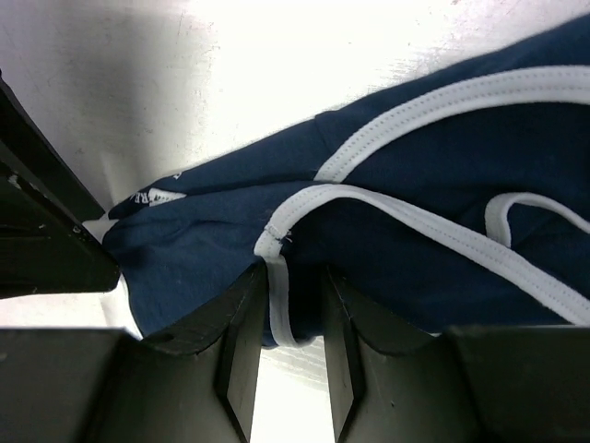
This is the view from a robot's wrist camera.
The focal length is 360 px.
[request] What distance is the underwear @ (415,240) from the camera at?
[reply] 123 mm
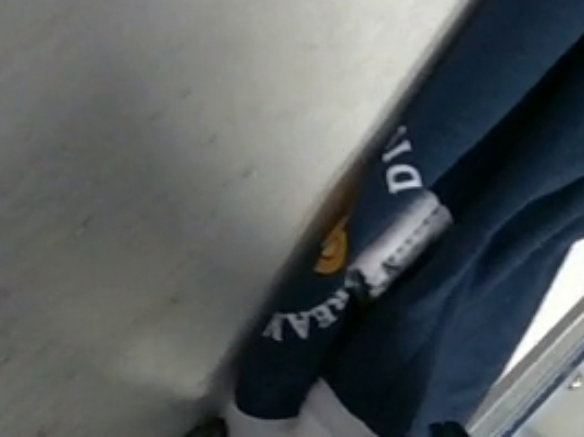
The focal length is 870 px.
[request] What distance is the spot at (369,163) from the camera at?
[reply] 131 mm
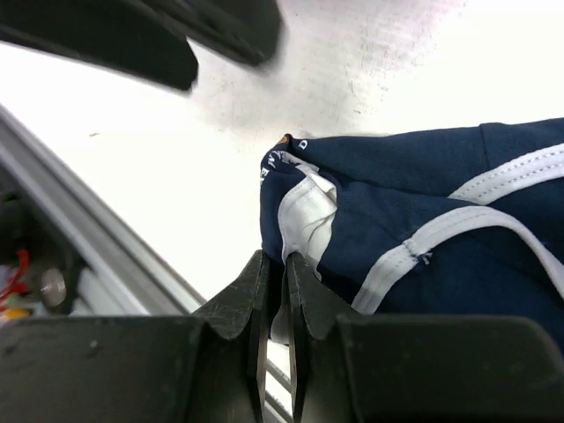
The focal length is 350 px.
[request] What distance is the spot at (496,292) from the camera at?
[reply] 109 mm
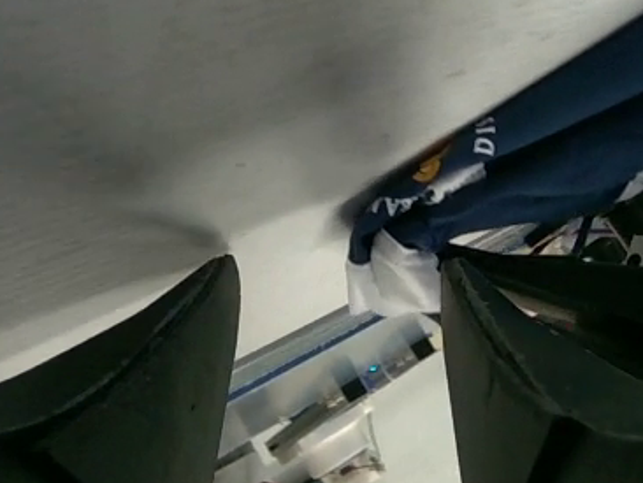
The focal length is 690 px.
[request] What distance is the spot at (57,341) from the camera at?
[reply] 149 mm
